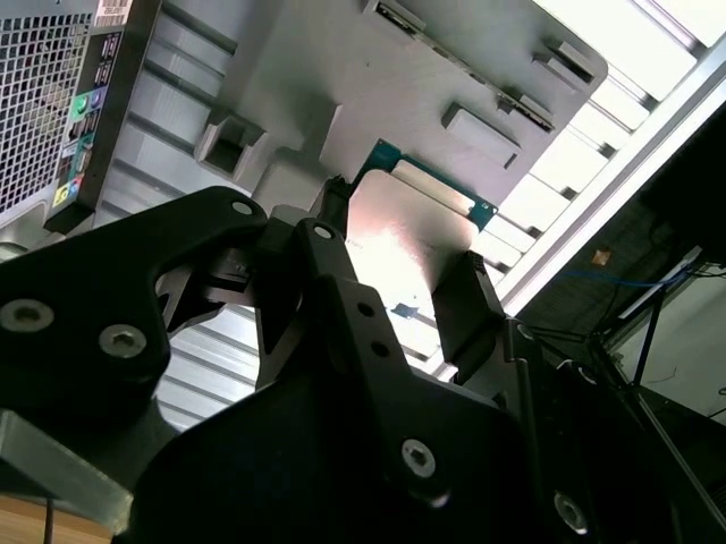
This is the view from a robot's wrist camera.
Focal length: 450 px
Operator: 200 mm — is pixel (x=166, y=69) closer than that to the camera? True or false?
Robot: false
Operator: How far away does pixel (x=532, y=393) sit from the point where this was shot?
Robot: 91 mm
Operator: How far does pixel (x=591, y=147) lie from the point of view of this shot?
Robot: 326 mm
Operator: Let me check the distance from pixel (x=166, y=69) to pixel (x=363, y=228).
Robot: 231 mm
Operator: Which one is more distant from the lens: pixel (x=133, y=167) or pixel (x=363, y=228)?
Robot: pixel (x=133, y=167)
Operator: Could you tell me how far apart pixel (x=532, y=393) and pixel (x=133, y=167) really are?
Robot: 337 mm
